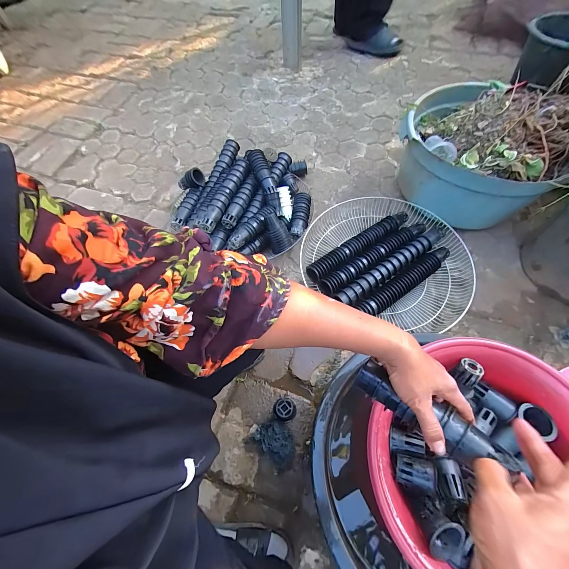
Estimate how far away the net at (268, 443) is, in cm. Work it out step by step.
Opposite edges: (252, 427), (293, 463)
Physical size ≈ 11.7 cm
Size in pixels = √((293 − 252)² + (463 − 427)²) = 55 px
Focal length ≈ 260 px
Depth = focal length × physical size / size in pixels = 260 × 11.7 / 55 = 55.3 cm
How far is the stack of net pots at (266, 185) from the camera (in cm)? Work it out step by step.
Opposite edges: (249, 150), (279, 214)
Physical size ≈ 21.4 cm
Size in pixels = √((279 − 249)² + (214 − 150)²) = 71 px
Depth = focal length × physical size / size in pixels = 260 × 21.4 / 71 = 78.4 cm
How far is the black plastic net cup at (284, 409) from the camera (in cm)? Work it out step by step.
Opposite edges: (285, 397), (285, 422)
Physical size ≈ 5.5 cm
Size in pixels = 422 − 397 = 25 px
Depth = focal length × physical size / size in pixels = 260 × 5.5 / 25 = 57.2 cm
